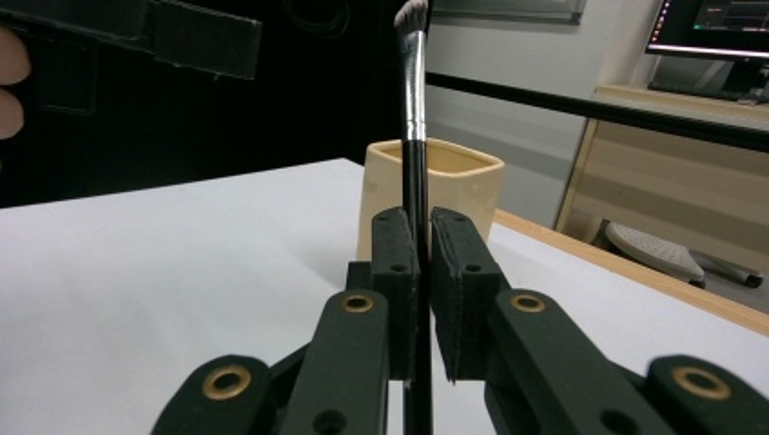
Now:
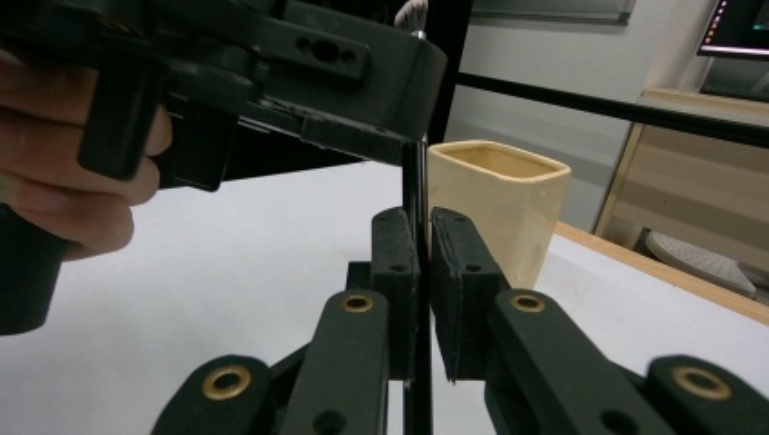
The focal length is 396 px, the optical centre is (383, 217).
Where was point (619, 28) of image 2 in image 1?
[572, 27]
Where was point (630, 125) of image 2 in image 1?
[585, 121]
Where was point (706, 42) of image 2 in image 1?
[653, 41]
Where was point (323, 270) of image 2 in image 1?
[276, 270]
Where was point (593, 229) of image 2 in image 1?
[555, 221]
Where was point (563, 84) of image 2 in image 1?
[522, 81]
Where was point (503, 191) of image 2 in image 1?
[435, 185]
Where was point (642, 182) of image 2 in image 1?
[599, 175]
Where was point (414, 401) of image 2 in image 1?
on the gripper
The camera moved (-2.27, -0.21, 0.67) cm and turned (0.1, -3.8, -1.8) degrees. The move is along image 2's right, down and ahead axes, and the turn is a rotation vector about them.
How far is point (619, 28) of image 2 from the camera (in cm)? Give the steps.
In image 1: (572, 27)
Lens distortion: small
Corrected for the turn = (572, 27) rotated by (-0.1, 3.8, 1.8) degrees = (611, 28)
Parallax in x = 611 - 619 = -8 px, too small to triangulate
Depth: about 120.4 cm
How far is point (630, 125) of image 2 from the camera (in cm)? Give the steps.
In image 1: (585, 121)
Lens distortion: small
Corrected for the turn = (585, 121) rotated by (-0.1, 3.8, 1.8) degrees = (622, 125)
Parallax in x = 622 - 630 = -8 px, too small to triangulate
Depth: about 126.4 cm
